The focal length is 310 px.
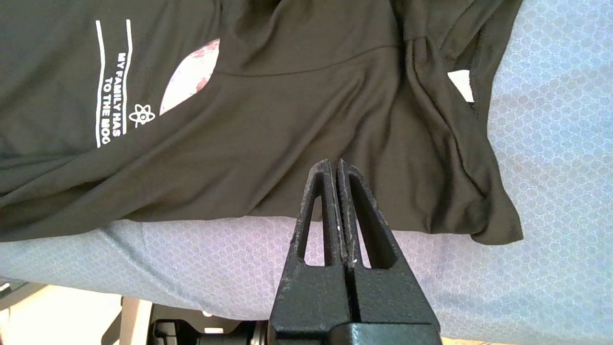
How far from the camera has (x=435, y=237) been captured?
253 mm

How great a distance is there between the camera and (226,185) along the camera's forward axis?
0.847ft

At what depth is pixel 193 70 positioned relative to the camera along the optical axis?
26.2 cm

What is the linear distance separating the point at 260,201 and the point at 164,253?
11.7 centimetres

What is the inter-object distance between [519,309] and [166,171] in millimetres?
314

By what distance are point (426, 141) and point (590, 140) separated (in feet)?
0.388

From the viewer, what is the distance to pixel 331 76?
243 millimetres

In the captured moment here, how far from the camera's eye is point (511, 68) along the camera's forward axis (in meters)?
0.232

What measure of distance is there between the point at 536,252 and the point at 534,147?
0.084 m

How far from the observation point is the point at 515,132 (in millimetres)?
235

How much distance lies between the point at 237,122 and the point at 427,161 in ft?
0.506

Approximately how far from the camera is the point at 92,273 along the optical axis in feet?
0.980

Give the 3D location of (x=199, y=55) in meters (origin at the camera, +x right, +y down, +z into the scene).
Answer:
(-0.092, -0.099, 0.260)

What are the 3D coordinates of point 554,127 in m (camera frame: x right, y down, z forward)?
(0.186, -0.034, 0.229)

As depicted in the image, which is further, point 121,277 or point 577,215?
point 121,277

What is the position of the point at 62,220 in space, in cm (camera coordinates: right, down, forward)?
(-22.7, 4.5, 28.1)

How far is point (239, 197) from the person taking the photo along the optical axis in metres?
0.258

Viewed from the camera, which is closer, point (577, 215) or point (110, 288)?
point (577, 215)

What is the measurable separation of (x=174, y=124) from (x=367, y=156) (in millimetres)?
165

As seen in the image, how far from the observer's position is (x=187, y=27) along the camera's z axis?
26.1 cm
